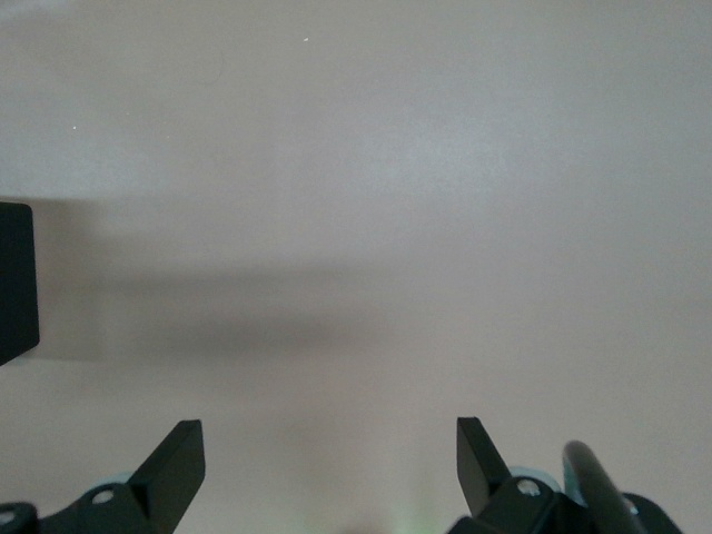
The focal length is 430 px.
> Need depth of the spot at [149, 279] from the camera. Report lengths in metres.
0.661
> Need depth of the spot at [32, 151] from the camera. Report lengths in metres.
0.638
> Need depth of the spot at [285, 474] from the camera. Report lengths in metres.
0.699
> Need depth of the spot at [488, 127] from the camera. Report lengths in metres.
0.607
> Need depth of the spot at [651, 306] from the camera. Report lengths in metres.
0.634
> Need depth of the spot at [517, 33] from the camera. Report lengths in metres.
0.587
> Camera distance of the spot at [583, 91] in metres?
0.594
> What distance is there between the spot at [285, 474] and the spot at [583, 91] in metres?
0.733
